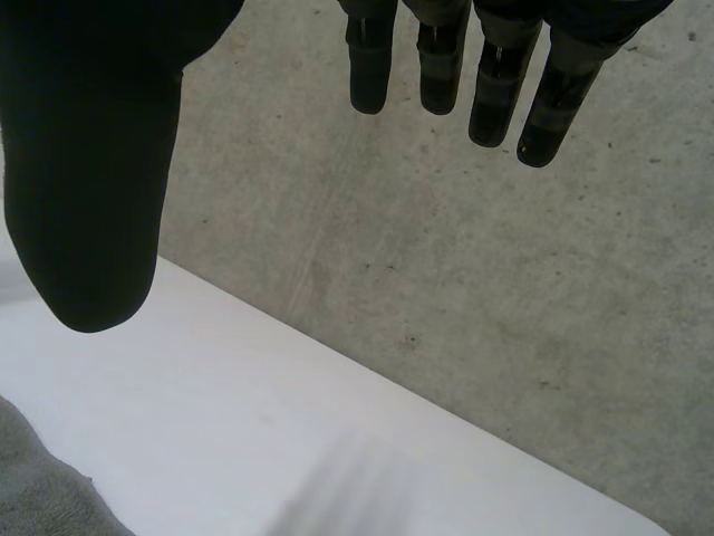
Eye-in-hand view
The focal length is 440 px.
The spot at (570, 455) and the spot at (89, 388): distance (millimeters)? 629 millimeters.
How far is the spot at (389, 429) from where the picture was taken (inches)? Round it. 22 inches.
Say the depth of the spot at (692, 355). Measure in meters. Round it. 0.57 meters.
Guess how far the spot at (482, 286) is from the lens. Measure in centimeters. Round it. 65 centimeters.
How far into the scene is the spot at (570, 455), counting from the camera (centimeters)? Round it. 63 centimeters.
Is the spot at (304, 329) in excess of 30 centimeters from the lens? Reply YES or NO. YES.
